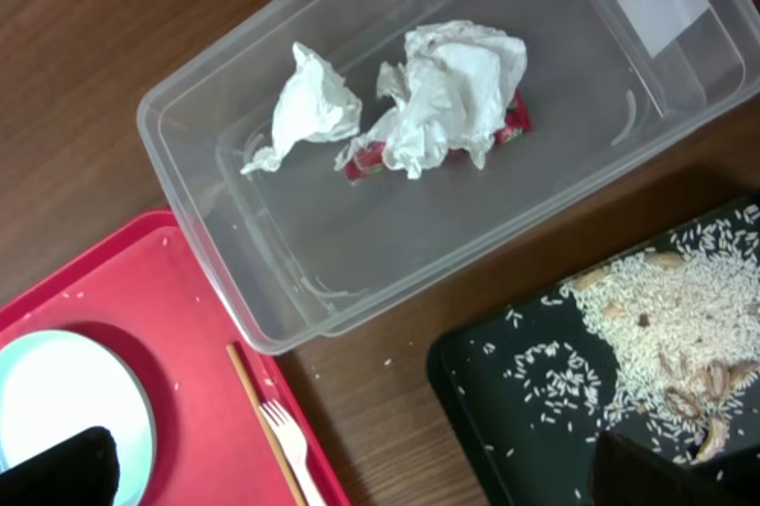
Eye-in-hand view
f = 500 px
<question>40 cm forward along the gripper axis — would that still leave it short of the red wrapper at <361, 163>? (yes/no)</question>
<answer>no</answer>
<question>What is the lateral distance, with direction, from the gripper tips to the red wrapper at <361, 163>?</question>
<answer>right: 0.4 cm</answer>
